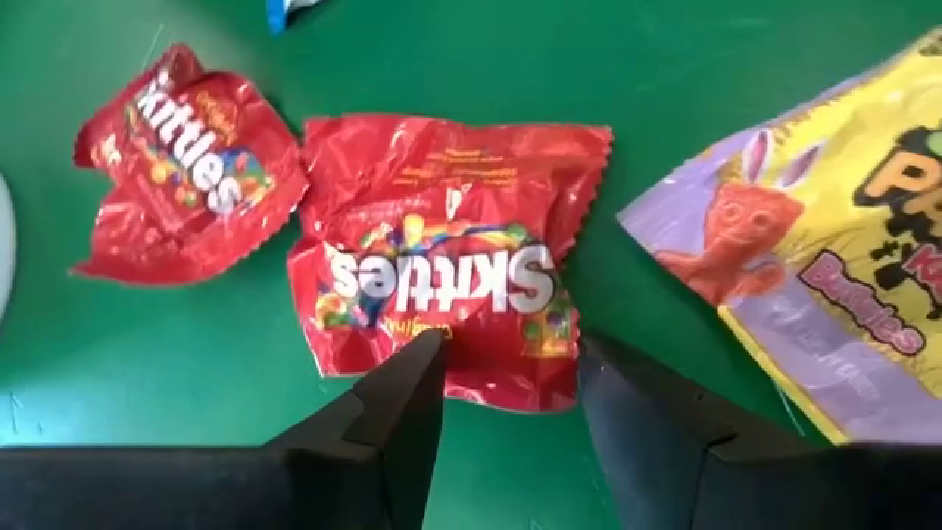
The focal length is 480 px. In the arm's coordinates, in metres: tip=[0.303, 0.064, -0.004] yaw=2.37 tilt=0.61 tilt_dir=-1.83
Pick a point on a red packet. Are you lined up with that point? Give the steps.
Red packet: at (501, 374)
Going straight down, the gripper lands at: (518, 352)
Error right in the image: about -0.004 m
Error up in the image: about -0.005 m
Image right, in the arm's axes = (cos(yaw), sin(yaw)) = (cos(2.37), sin(2.37)) = (-0.717, 0.697)
Image up, in the arm's axes = (-sin(yaw), cos(yaw)) = (-0.697, -0.717)
Move = error right * image right + error up * image up = -0.004 * (-0.717, 0.697) + (-0.005) * (-0.697, -0.717) = (0.006, 0.001) m
New position = tip + move = (0.303, 0.064) + (0.006, 0.001) = (0.309, 0.065) m
Length of the move = sqrt(0.006^2 + 0.001^2) = 0.006 m
Lined up (within 0.02 m)? 0.006 < 0.02, so yes
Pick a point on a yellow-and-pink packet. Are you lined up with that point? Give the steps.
Yellow-and-pink packet: at (826, 252)
Going straight down, the gripper lands at: (518, 352)
Error right in the image: about 0.062 m
Error up in the image: about 0.018 m
Image right, in the arm's axes = (cos(yaw), sin(yaw)) = (cos(2.37), sin(2.37)) = (-0.717, 0.697)
Image up, in the arm's axes = (-sin(yaw), cos(yaw)) = (-0.697, -0.717)
Move = error right * image right + error up * image up = 0.062 * (-0.717, 0.697) + 0.018 * (-0.697, -0.717) = (-0.057, 0.030) m
New position = tip + move = (0.303, 0.064) + (-0.057, 0.030) = (0.246, 0.094) m
Length of the move = sqrt((-0.057)^2 + 0.030^2) = 0.064 m
Lined up (within 0.02 m)? 0.064 >= 0.02, so no
